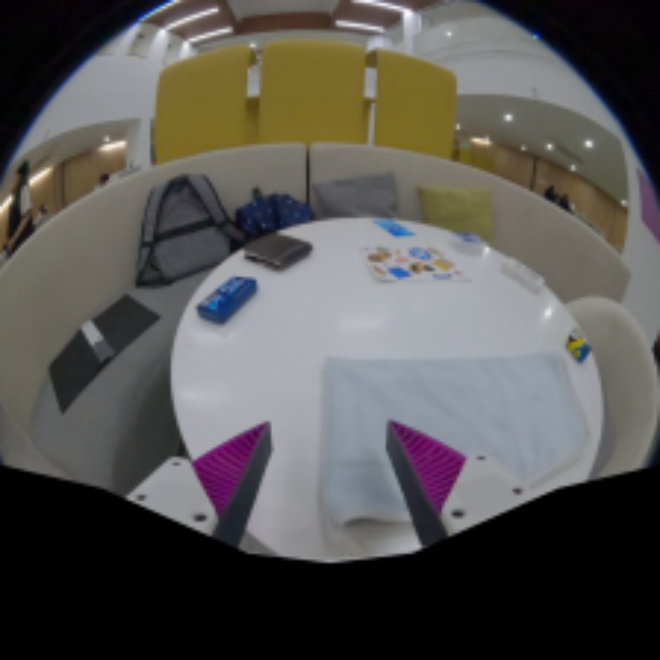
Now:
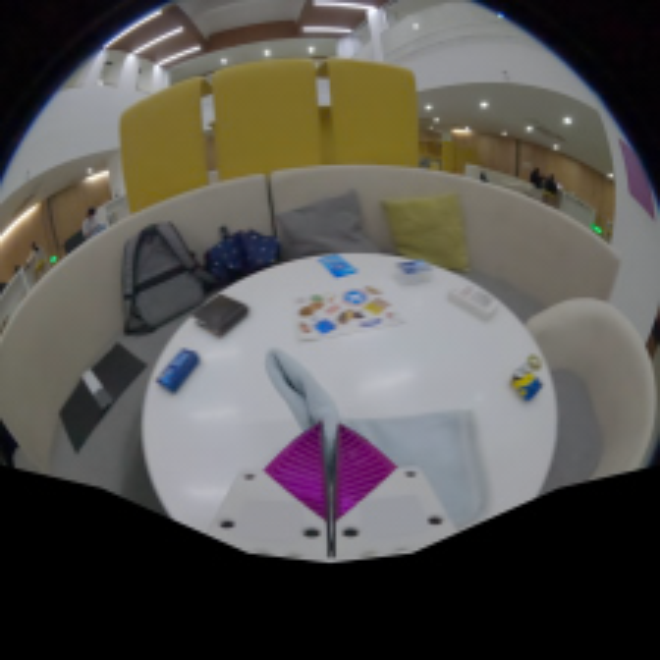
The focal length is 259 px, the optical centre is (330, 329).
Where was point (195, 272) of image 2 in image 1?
[225, 228]
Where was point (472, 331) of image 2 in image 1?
[528, 299]
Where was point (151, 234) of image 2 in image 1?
[181, 184]
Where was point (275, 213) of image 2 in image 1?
[311, 183]
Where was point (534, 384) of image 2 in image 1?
[585, 347]
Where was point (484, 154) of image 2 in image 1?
[501, 166]
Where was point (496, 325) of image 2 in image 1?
[544, 299]
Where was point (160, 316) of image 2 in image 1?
[180, 269]
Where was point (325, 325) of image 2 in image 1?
[399, 271]
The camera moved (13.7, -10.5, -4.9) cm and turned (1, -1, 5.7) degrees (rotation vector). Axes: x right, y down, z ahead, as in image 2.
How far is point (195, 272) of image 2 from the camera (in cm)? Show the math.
In image 1: (225, 228)
Lens distortion: too large to triangulate
Depth by eye ≈ 101.2 cm
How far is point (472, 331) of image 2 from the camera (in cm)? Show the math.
In image 1: (528, 299)
Lens distortion: too large to triangulate
Depth by eye ≈ 48.2 cm
